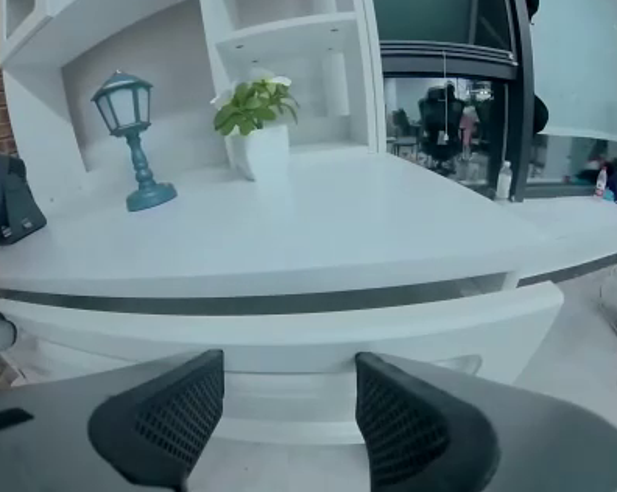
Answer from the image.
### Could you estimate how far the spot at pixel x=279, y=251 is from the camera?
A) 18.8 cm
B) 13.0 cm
B) 13.0 cm

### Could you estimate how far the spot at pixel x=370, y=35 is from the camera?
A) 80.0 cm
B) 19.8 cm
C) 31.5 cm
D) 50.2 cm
C) 31.5 cm

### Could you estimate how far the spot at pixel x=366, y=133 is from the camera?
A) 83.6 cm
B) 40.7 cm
B) 40.7 cm

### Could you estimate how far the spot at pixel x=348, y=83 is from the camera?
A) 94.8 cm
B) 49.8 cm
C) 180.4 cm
B) 49.8 cm

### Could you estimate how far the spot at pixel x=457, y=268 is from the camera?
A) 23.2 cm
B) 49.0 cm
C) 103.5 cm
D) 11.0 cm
D) 11.0 cm

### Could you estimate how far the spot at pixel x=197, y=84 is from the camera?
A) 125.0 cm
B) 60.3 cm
B) 60.3 cm

